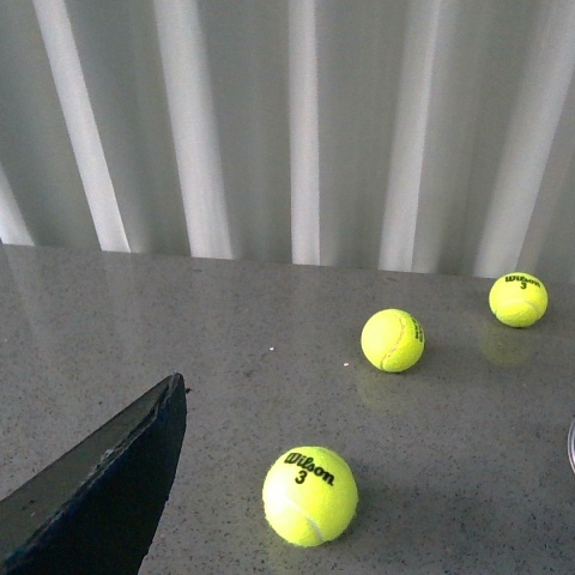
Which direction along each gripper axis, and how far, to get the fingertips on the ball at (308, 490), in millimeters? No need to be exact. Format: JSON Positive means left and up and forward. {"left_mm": 26, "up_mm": -208, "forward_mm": 136}
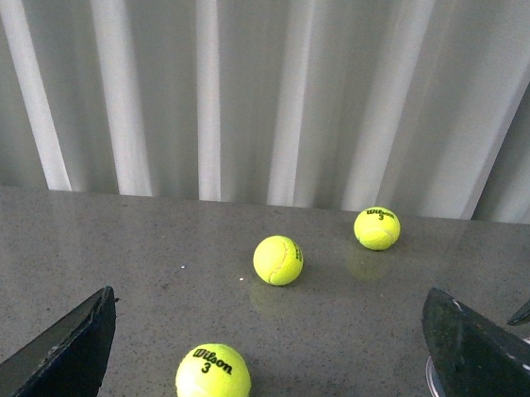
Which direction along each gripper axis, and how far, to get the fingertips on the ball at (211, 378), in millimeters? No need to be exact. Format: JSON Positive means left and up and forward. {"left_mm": 26, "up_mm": -208, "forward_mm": 137}
